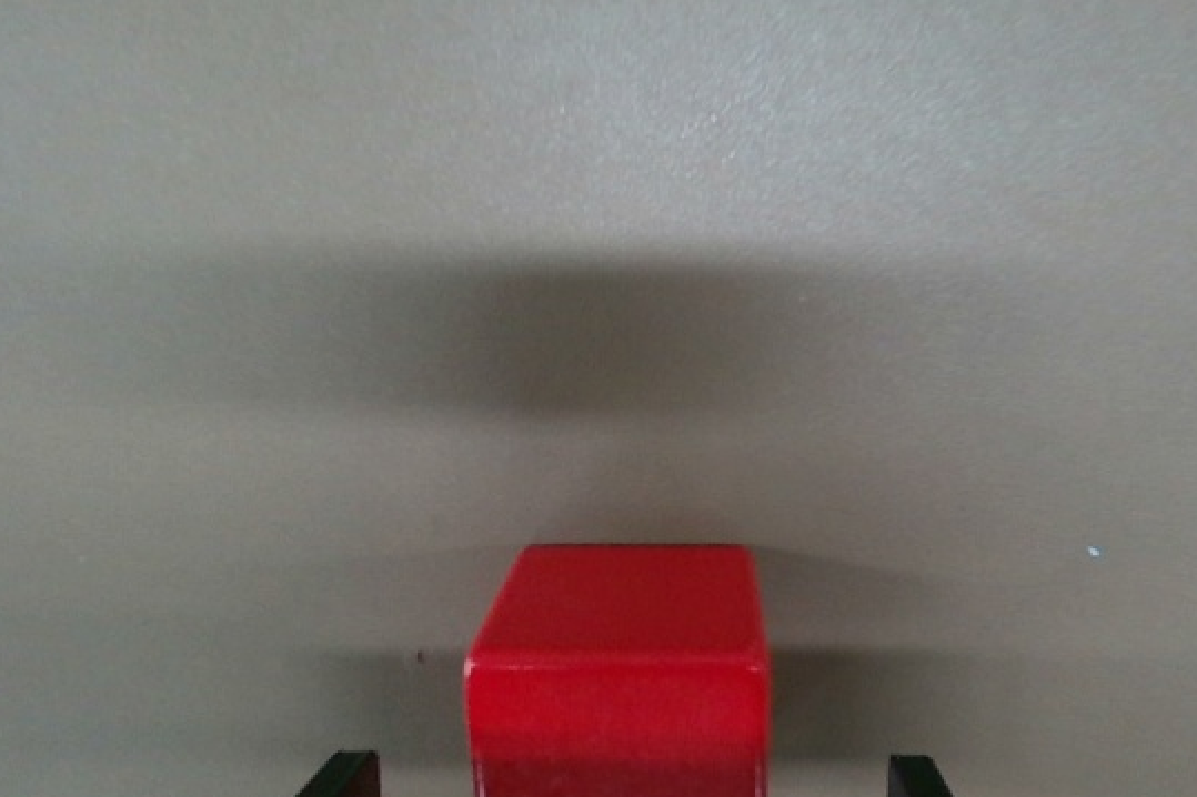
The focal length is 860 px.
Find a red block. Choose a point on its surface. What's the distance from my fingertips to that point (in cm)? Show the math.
Where the fingertips would meet: at (636, 774), depth ≈ 16.4 cm
Red block: at (618, 662), depth ≈ 13.8 cm
Ahead = object depth − fingertip depth = 13.8 − 16.4 = -2.6 cm
Right of the fingertips ≈ -0.1 cm
Down from the fingertips ≈ -2.8 cm
Straight-line distance = √(ahead² + right² + down²) = √((-2.6)² + (-0.1)² + (-2.8)²) = 3.8 cm
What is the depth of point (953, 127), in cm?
15.9
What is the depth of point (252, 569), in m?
0.18
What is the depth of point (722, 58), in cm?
15.6
